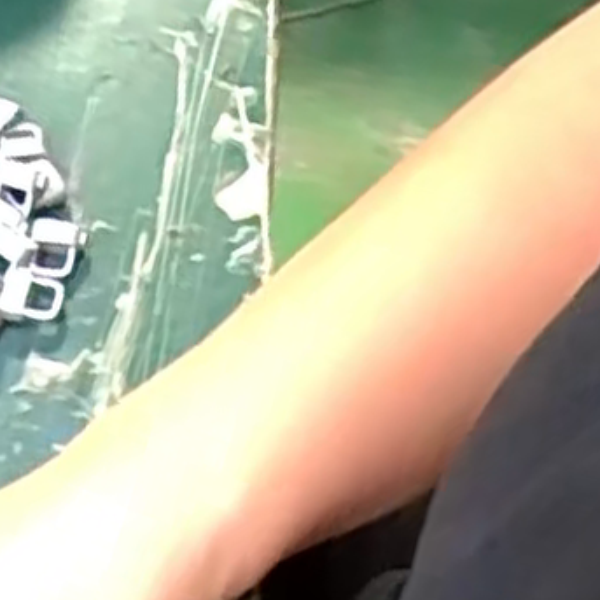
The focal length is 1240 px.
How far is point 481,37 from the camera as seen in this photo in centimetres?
146.5

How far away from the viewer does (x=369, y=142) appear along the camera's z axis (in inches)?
53.83

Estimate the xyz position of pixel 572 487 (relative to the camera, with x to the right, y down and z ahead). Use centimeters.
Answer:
(4.2, 2.9, 19.1)

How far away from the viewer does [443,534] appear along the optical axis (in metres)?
0.220

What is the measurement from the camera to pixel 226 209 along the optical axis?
372mm

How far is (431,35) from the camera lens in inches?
57.01

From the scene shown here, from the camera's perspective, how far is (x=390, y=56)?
1.434m

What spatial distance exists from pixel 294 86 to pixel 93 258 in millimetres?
1025

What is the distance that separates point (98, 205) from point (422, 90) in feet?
3.628

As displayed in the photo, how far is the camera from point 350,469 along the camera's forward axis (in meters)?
0.259

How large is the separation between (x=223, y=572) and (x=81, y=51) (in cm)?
21.2

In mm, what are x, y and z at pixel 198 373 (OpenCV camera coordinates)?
(-23, 16, 275)

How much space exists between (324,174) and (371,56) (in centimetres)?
18.7

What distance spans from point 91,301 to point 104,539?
121 millimetres

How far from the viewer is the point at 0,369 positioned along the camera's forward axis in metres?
0.335

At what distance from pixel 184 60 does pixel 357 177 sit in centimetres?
95.4

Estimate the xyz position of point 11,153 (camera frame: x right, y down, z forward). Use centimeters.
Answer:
(-8.6, -4.4, 36.6)

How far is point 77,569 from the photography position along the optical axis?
23.5cm
